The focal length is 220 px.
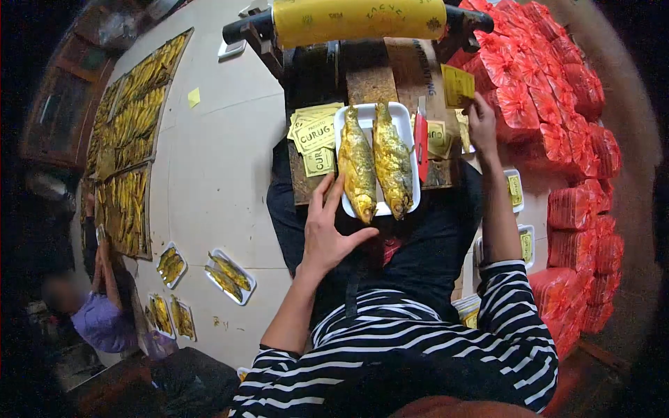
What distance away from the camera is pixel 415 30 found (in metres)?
0.27

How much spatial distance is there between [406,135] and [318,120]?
0.570ft

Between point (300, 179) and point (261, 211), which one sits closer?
point (300, 179)

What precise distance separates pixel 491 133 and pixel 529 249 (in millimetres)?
499

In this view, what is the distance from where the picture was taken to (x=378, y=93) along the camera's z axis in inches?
13.51

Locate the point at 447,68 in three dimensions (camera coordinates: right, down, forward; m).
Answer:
(0.172, -0.235, 0.256)

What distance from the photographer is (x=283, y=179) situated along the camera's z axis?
468mm

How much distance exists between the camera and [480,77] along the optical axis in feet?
1.50

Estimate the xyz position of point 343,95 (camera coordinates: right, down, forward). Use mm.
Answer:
(5, -241, 391)

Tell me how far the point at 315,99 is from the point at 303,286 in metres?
0.35

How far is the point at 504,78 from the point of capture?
0.41 metres

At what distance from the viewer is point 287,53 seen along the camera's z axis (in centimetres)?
37.7

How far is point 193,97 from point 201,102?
0.149ft

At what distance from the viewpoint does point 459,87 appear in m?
0.28

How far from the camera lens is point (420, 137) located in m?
0.37

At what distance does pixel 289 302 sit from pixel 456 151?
17.67 inches

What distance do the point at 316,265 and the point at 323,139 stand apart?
0.771ft

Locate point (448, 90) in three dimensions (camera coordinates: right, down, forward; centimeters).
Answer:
(19.1, -21.8, 30.0)

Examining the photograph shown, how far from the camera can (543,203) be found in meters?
0.58
